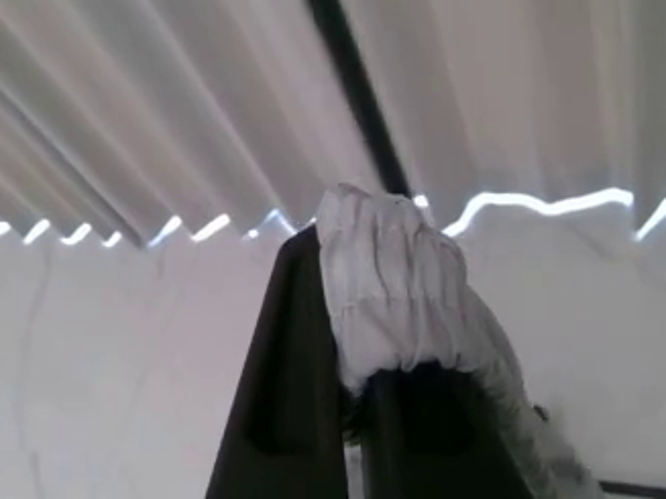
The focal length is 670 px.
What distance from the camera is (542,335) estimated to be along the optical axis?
4.463 ft

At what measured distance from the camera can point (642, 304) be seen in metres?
1.33

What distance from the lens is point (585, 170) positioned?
4.662 ft

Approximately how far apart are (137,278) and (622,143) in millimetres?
1262

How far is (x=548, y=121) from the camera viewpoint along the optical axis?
1323mm

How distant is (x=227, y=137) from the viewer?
5.102 ft

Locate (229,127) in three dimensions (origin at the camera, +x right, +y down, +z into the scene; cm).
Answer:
(-23.5, -27.6, 149.2)

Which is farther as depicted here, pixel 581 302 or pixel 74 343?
pixel 74 343

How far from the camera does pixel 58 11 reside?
1312 millimetres

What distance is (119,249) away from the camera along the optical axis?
1937 millimetres

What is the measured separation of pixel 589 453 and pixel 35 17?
1374mm

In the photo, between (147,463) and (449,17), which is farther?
(147,463)

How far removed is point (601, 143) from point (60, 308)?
148.6cm

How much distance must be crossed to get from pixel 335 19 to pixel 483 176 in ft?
3.85

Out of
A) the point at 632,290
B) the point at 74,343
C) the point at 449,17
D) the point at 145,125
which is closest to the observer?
the point at 449,17

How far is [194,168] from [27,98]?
1.424 feet

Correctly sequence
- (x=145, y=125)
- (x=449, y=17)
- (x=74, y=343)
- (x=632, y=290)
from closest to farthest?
(x=449, y=17), (x=632, y=290), (x=145, y=125), (x=74, y=343)

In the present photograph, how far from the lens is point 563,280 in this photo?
55.80 inches

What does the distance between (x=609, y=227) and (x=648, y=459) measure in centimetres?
49.6

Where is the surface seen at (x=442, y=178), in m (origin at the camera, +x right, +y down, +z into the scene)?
(0.244, -0.158, 1.501)

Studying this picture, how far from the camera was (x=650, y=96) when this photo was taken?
1.21 meters

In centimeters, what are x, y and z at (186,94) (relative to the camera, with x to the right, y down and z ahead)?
(-32.7, -34.6, 146.3)

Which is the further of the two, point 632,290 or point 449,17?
point 632,290
